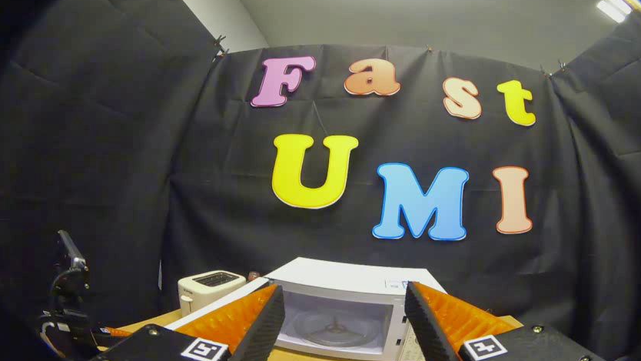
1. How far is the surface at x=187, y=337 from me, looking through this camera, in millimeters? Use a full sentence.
The range from the camera to the surface at x=187, y=337 is 71 mm.
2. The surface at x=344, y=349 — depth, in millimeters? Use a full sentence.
The surface at x=344, y=349 is at a depth of 449 mm.
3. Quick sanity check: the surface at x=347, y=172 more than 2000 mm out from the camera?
no
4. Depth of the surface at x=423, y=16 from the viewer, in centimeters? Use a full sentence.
The surface at x=423, y=16 sits 162.1 cm from the camera.
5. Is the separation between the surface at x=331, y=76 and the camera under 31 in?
no
